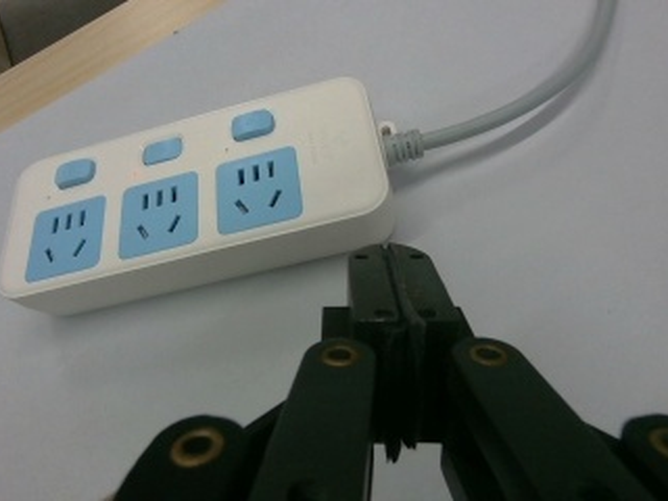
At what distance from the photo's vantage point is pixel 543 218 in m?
0.180

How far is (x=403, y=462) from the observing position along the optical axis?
0.504 feet

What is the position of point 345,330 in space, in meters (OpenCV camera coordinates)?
(0.002, 0.015, 0.087)

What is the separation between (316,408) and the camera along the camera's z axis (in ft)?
0.199

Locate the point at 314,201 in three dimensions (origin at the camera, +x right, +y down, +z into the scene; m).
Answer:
(-0.007, -0.018, 0.170)

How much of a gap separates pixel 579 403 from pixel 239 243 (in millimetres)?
132

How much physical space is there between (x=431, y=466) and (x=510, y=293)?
69mm

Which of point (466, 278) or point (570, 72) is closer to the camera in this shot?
point (466, 278)

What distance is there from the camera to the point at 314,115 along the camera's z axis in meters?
0.189

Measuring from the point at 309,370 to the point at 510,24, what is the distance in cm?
22.7

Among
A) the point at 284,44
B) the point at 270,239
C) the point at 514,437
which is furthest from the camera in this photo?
the point at 284,44

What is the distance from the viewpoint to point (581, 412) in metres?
0.149

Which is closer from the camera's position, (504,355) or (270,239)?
(504,355)

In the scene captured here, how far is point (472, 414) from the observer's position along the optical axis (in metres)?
0.063

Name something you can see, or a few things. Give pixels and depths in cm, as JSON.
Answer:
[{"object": "white power strip", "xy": [188, 205], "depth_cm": 18.3}]

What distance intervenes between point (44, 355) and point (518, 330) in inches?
7.90

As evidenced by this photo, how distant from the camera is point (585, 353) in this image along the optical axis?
6.14 inches

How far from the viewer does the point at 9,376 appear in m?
0.203
